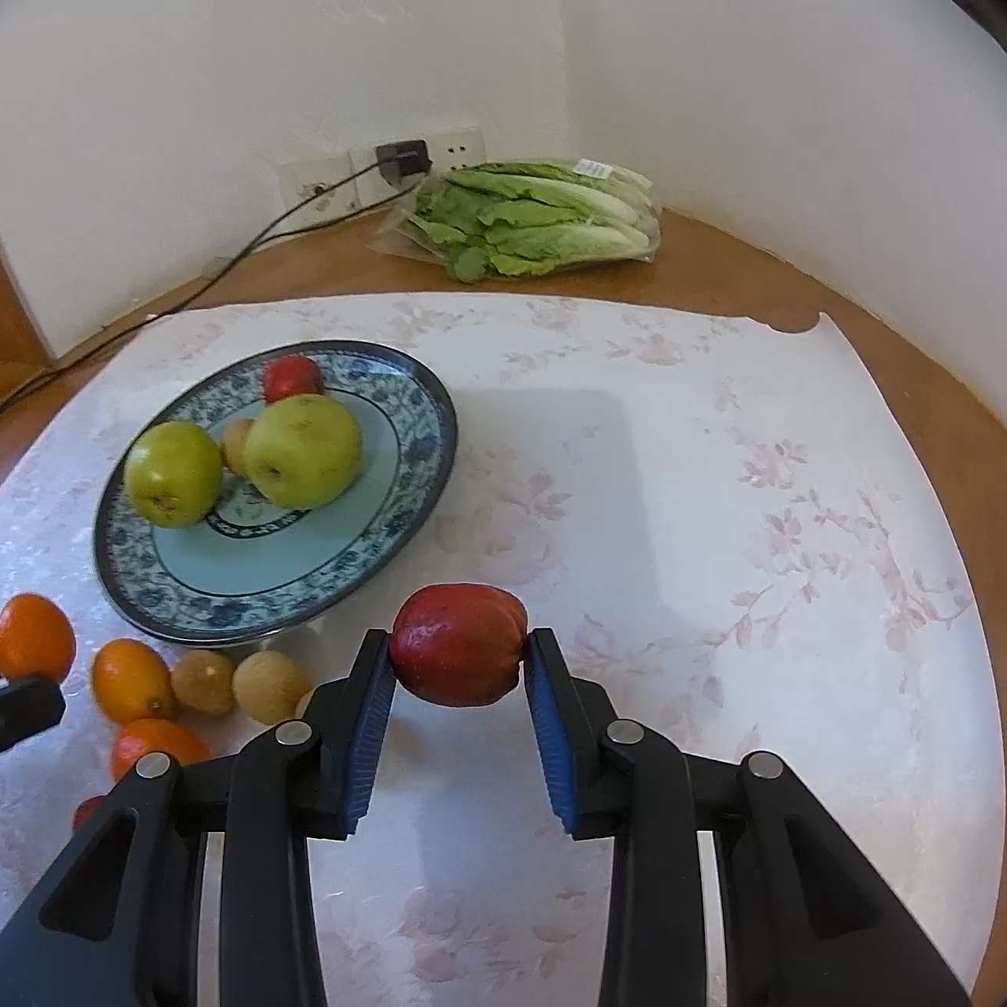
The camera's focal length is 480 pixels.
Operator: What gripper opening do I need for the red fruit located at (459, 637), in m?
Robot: 0.031 metres
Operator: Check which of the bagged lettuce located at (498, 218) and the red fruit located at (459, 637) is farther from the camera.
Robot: the bagged lettuce
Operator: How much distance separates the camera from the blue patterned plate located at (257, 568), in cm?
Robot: 17.1 centimetres
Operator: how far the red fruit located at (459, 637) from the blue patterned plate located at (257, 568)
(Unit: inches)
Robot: 4.0 inches
